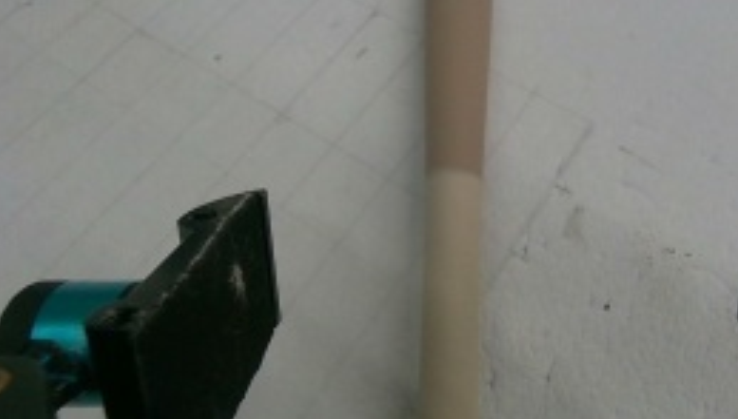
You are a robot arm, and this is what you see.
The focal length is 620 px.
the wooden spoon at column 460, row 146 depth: 0.163 meters
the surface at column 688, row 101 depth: 0.175 meters
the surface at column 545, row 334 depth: 0.151 meters
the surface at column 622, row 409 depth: 0.141 meters
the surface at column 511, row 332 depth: 0.152 meters
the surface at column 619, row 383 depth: 0.143 meters
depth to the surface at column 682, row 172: 0.166 meters
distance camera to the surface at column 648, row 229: 0.160 meters
